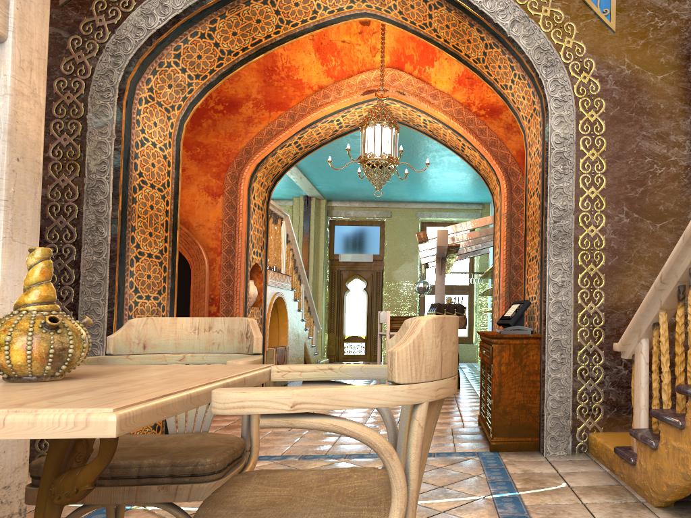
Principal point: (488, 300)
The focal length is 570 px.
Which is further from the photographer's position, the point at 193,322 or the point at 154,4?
the point at 154,4

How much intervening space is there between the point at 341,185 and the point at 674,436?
40.0 ft

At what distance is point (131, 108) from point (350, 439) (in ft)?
11.6

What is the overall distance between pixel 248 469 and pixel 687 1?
5.31 m

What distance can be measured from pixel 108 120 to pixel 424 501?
4.01 meters

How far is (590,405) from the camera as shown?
16.6 ft

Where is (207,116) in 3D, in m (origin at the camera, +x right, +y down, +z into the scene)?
(-3.87, -2.55, 7.96)

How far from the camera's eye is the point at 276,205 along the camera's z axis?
953cm

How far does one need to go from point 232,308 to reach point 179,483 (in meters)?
6.38

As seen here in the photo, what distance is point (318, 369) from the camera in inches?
75.2

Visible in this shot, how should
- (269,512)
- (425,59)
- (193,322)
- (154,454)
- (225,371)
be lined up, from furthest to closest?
(425,59), (193,322), (154,454), (225,371), (269,512)

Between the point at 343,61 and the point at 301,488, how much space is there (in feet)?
24.6

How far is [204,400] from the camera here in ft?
4.47

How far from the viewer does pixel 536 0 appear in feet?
16.9

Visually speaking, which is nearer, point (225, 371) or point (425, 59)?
point (225, 371)

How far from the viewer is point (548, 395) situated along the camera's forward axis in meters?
4.94

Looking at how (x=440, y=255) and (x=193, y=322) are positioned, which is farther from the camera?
(x=440, y=255)

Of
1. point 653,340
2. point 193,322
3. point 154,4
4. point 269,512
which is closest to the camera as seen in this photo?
point 269,512

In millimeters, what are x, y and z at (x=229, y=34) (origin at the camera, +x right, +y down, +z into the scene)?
(-2436, -2505, 5407)

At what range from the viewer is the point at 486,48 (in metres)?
5.54

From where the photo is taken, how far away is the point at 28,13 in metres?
2.82

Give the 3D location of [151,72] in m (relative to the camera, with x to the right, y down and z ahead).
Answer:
(-2.95, -2.00, 5.04)

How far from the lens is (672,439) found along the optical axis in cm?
330
